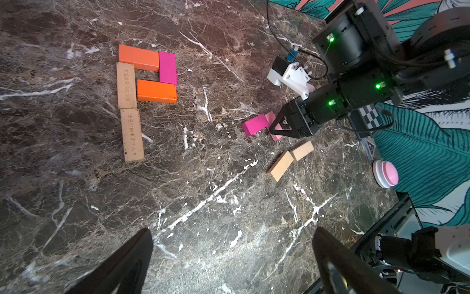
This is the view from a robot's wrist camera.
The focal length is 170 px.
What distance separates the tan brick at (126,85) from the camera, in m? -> 0.257 m, roughly.
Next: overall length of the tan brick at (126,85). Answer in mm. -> around 73 mm
